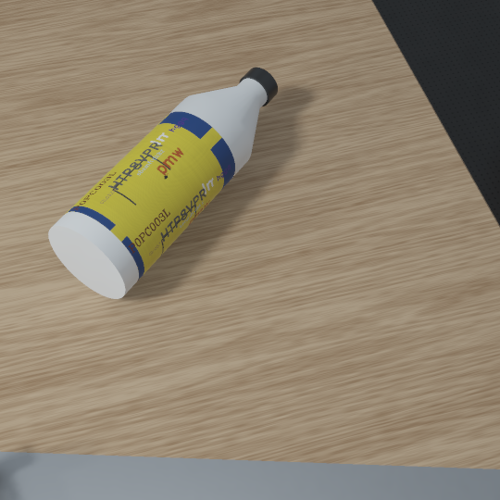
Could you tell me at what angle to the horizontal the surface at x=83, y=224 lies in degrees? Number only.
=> 4
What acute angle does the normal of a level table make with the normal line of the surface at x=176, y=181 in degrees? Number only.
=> 40
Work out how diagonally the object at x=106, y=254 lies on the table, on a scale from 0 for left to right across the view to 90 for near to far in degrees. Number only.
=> 56
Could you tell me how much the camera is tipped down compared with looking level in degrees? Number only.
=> 53
